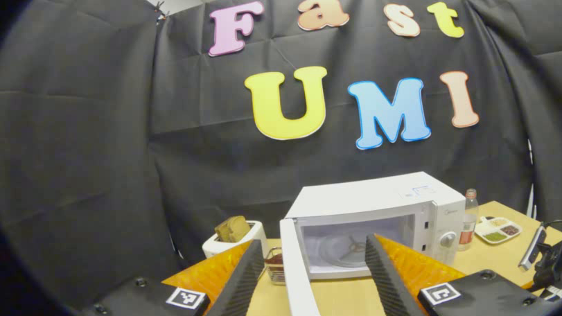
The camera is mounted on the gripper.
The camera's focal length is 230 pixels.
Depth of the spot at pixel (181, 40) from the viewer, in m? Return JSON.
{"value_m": 0.977}
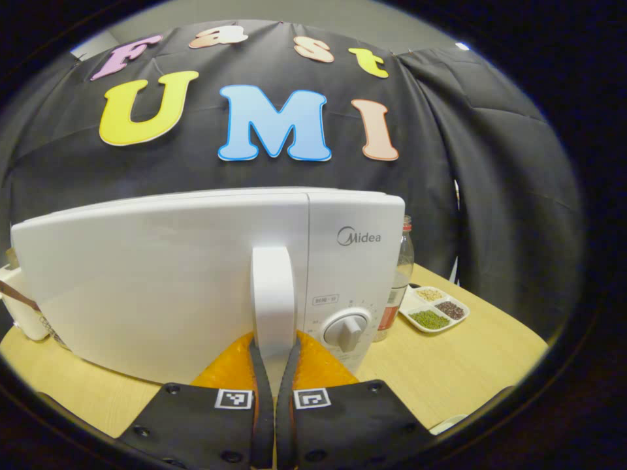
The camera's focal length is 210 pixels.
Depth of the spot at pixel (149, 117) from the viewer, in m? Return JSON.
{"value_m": 0.404}
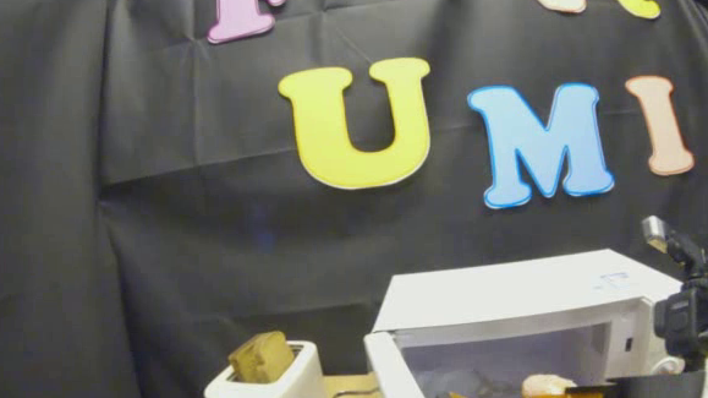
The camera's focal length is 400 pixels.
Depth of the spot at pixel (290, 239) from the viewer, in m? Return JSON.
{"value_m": 0.880}
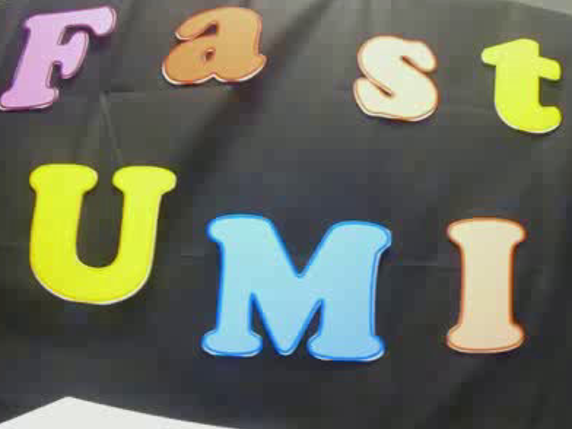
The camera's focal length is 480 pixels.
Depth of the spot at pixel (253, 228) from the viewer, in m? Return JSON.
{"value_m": 0.902}
